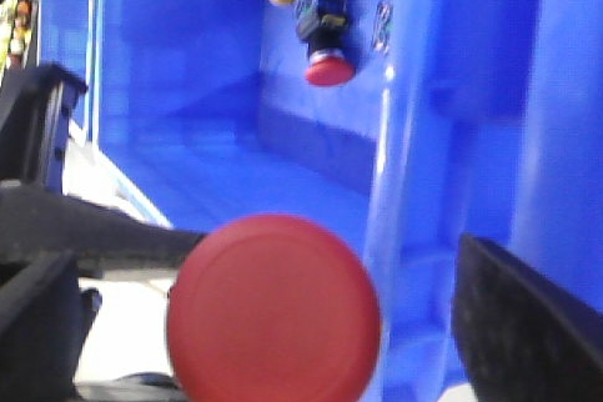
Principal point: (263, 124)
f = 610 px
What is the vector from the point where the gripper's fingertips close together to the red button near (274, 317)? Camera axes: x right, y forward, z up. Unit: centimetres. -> 0.1, -0.6, -0.3
